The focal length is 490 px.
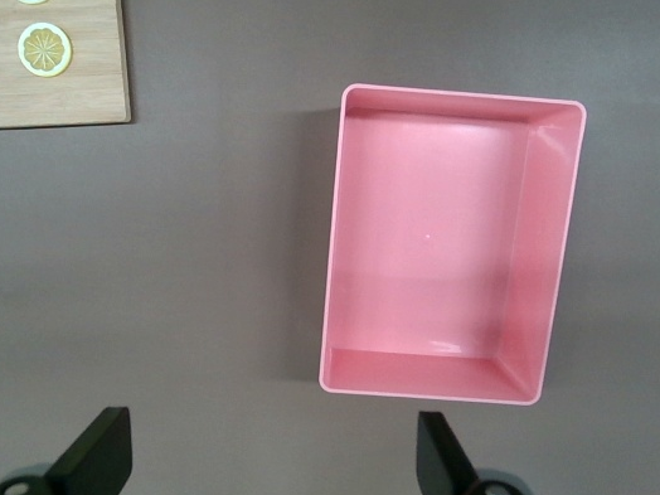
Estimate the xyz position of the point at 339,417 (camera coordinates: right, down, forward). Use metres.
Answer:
(0.012, 0.222, 0.639)

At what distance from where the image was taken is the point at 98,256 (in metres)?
0.592

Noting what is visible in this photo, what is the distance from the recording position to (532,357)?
1.798ft

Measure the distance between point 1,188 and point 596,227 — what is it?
0.727m

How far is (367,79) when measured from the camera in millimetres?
565

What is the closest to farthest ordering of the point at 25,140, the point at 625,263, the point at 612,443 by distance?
1. the point at 25,140
2. the point at 625,263
3. the point at 612,443

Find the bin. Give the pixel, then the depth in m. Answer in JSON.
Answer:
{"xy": [452, 241], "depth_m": 0.599}

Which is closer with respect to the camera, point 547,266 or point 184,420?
point 547,266

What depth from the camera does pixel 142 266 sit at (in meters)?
0.596

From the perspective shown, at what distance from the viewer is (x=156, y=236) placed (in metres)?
0.590

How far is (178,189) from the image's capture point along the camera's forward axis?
0.581 meters

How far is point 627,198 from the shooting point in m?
0.599

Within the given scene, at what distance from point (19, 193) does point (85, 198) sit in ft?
0.266

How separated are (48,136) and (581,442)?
0.779 m

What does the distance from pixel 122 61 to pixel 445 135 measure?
0.383 meters

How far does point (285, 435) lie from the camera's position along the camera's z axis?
642mm

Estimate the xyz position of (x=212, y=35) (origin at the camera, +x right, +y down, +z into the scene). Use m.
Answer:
(-0.136, -0.244, 0.551)

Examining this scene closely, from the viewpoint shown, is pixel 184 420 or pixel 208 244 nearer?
pixel 208 244
